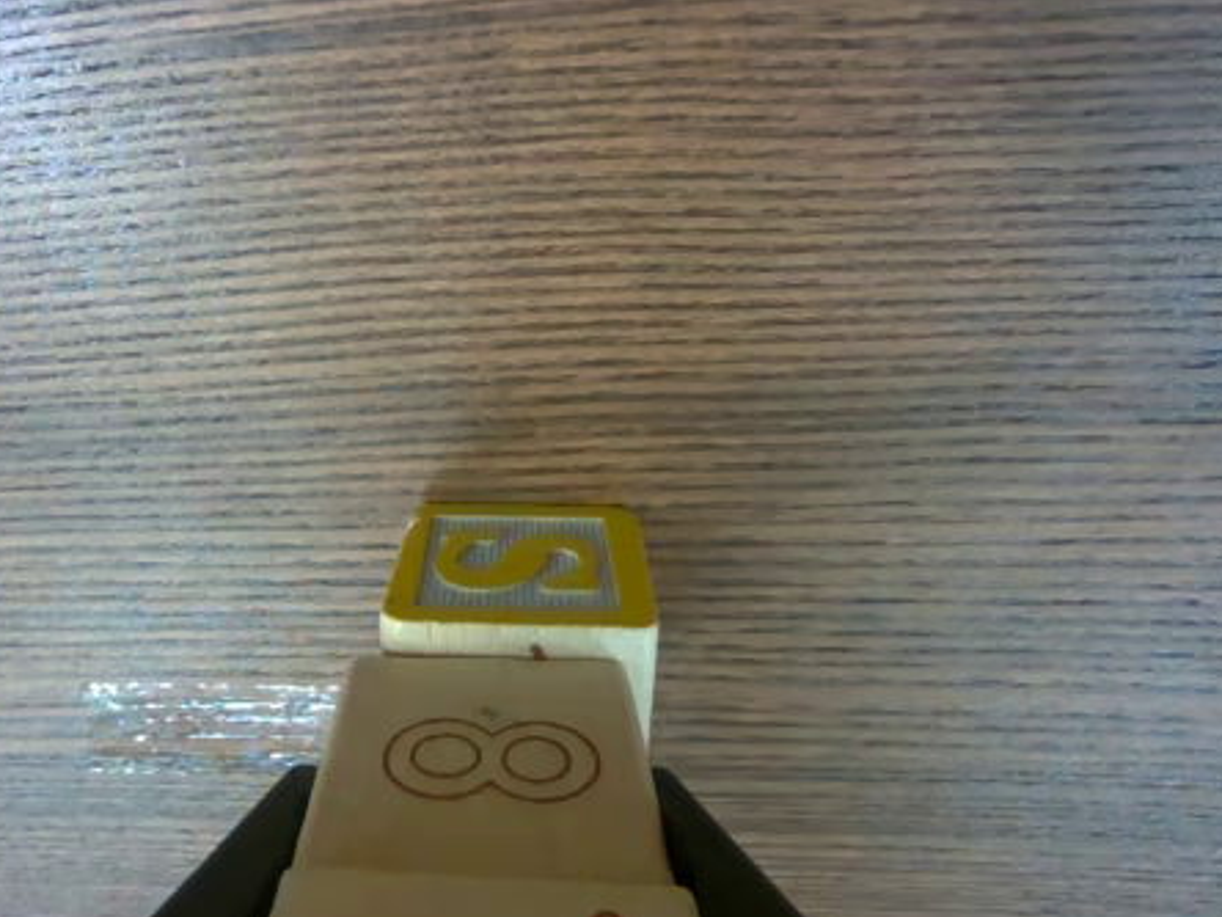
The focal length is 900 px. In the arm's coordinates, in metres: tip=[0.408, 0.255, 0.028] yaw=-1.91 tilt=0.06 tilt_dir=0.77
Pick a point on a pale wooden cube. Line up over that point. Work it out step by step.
Pale wooden cube: pixel (491, 761)
Going straight down, the gripper lands at: (497, 620)
Error right in the image ≈ 0.003 m
Error up in the image ≈ 0.014 m, ignoring height (the point only appears below the landing spot because of the viewpoint)
Image right, in the arm's axes = (cos(yaw), sin(yaw)) = (cos(-1.91), sin(-1.91)) = (-0.333, -0.943)
Image up, in the arm's axes = (-sin(yaw), cos(yaw)) = (0.943, -0.333)
Move = error right × image right + error up × image up = 0.003 × (-0.333, -0.943) + 0.014 × (0.943, -0.333) = (0.012, -0.007) m
Goal = tip + move = (0.408, 0.255) + (0.012, -0.007) = (0.420, 0.248) m
Length of the move = √(0.012² + (-0.007)²) = 0.014 m
Lined up before moving (within 0.02 m)? 0.014 < 0.02, so yes
